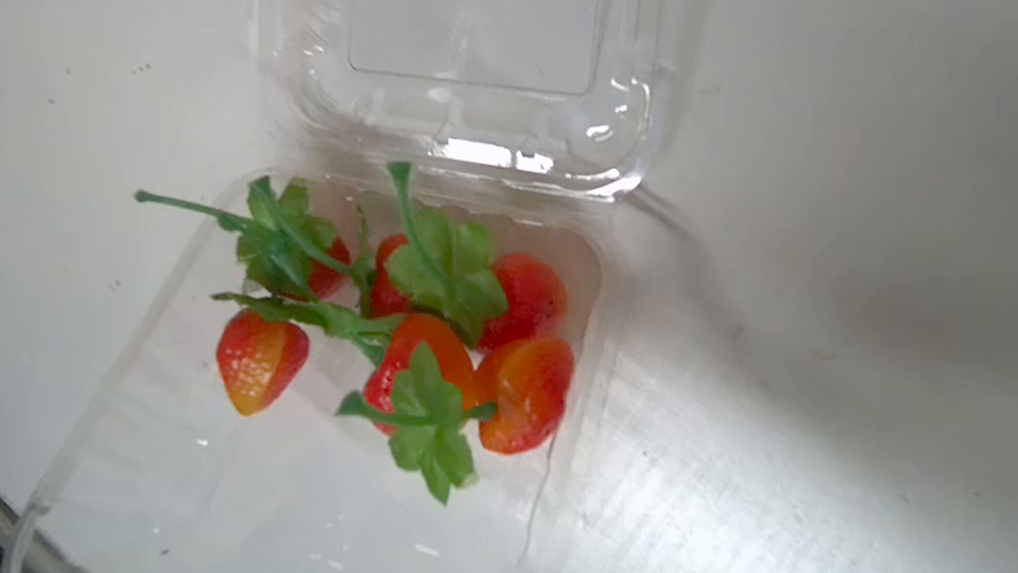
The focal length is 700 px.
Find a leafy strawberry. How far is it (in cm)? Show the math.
Location: (443, 265)
Edges: (403, 292), (458, 224)
Size in the image = √((458 - 403)² + (292 - 224)²) = 87 px
Physical size ≈ 1.8 cm
Distance = focal length × physical size / size in the image = 700 × 1.8 / 87 = 14.5 cm
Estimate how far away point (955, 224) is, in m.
0.138
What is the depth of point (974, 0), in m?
0.134
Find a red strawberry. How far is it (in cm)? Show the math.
Location: (261, 351)
Edges: (226, 392), (283, 322)
Size in the image = √((283 - 226)² + (392 - 322)²) = 90 px
Physical size ≈ 2.0 cm
Distance = focal length × physical size / size in the image = 700 × 2.0 / 90 = 15.6 cm
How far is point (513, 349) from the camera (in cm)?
14.5
